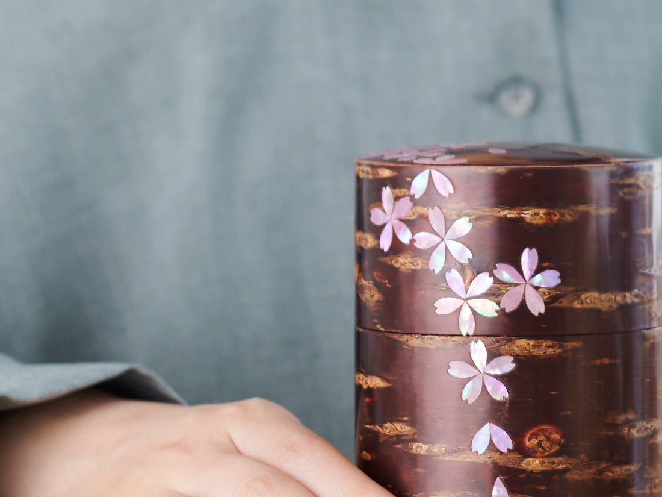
Report the point-to-point distance between the canister lid located at 510,241 and the cherry bark tea canister located at 518,375. Give it in m. Round it. Number only. 0.03
How long is the canister lid located at 510,241, measured along its longest visible side in m? Round it. Number only. 0.08
